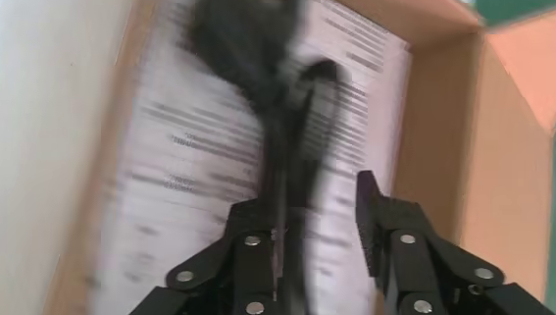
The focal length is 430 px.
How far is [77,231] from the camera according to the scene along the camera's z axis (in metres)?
0.17

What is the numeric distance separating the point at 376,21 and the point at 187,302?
0.22m

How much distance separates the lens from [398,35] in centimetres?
27.2

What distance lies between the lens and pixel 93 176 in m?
0.18

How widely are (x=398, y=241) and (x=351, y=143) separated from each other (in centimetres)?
14.7

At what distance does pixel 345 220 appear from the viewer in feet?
0.78

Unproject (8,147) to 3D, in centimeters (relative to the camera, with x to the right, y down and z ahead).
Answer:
(-10.2, -0.3, 16.7)

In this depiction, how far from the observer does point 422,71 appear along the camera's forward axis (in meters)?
0.27

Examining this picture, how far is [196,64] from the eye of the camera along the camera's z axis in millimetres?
208

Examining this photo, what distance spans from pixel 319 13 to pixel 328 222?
11.6 cm

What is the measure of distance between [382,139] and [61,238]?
180 mm

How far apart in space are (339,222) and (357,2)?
5.01 inches

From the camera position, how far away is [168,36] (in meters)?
0.20

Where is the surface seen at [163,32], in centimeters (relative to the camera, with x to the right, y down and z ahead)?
(-5.2, -5.7, 20.2)

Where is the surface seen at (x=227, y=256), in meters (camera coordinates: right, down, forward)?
(-0.012, 0.024, 0.102)

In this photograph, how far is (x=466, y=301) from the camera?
9.2cm

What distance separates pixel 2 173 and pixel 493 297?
170 mm

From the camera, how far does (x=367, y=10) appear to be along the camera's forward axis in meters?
0.26
